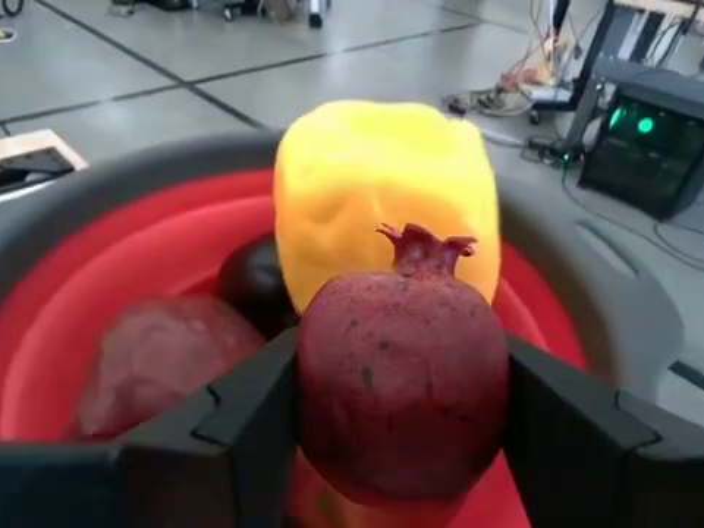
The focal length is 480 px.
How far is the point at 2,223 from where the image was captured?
150mm

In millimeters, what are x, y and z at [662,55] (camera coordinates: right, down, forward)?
(1562, -1051, 2401)

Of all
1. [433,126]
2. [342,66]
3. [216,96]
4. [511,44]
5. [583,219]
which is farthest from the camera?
[511,44]

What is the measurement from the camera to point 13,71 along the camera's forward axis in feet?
9.434

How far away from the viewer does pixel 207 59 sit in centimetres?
329.1

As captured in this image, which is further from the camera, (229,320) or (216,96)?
(216,96)

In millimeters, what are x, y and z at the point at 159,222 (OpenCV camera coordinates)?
(-79, -17, 197)

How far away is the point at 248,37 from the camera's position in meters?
3.733

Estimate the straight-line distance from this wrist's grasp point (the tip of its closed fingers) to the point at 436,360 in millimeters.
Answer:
25

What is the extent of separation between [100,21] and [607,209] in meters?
3.871

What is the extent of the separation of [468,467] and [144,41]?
13.318 feet

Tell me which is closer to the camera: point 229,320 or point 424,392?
point 424,392

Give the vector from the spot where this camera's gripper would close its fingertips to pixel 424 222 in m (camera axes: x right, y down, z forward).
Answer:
(0.008, -0.030, 0.012)

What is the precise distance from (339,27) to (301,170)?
450.5 cm

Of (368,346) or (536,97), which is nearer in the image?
(368,346)

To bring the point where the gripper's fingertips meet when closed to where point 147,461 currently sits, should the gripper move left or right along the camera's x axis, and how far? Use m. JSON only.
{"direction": "left", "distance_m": 0.028}

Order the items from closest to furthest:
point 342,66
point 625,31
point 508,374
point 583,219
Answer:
point 508,374 < point 583,219 < point 625,31 < point 342,66

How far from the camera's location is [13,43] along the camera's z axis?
321.8cm

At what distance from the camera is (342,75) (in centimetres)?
328.6

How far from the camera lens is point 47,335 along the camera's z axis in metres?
0.152

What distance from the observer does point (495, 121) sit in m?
2.887

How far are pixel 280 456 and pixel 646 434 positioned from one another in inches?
2.21

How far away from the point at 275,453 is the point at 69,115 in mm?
2936

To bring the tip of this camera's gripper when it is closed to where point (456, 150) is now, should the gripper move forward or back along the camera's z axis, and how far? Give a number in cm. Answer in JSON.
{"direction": "forward", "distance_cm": 2.5}

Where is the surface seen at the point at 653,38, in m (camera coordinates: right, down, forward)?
(1.479, -1.104, 2.340)

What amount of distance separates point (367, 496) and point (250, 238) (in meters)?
0.146

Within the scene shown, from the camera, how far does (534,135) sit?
273.9 cm
